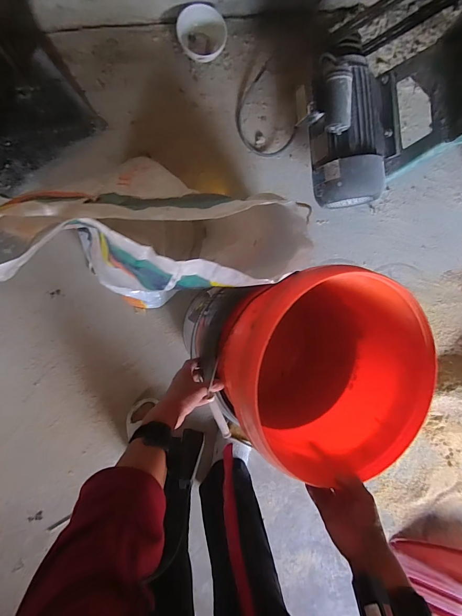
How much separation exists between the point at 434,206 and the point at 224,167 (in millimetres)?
662

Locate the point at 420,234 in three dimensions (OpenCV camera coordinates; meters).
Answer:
(0.590, -0.227, 1.012)

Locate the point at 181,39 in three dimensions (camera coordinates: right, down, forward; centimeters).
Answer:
(-12.6, -68.3, 83.0)

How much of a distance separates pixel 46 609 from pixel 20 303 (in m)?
0.78

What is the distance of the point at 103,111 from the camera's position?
850 mm

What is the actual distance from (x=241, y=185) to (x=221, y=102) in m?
0.23

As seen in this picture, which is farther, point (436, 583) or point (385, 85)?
point (436, 583)

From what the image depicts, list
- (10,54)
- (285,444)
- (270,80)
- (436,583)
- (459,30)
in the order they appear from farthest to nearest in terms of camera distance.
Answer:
(436,583), (270,80), (10,54), (459,30), (285,444)

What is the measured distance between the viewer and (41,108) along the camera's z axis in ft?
2.68

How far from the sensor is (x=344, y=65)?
26.95 inches

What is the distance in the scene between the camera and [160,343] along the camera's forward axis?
3.003 ft

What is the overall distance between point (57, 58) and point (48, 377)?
0.82 m

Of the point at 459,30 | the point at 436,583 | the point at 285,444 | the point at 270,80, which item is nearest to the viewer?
the point at 285,444

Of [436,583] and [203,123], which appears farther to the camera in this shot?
[436,583]

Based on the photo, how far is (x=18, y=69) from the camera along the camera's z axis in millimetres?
775

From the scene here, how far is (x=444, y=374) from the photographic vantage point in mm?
1029

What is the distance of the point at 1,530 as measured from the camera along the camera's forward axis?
2.968 feet

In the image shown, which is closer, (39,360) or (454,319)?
(39,360)

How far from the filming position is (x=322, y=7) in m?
0.90

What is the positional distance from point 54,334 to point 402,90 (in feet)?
4.02

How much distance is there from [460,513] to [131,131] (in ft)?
5.21

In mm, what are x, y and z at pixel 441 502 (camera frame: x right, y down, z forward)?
(711, 656, 1100)

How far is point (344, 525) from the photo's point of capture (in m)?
0.44
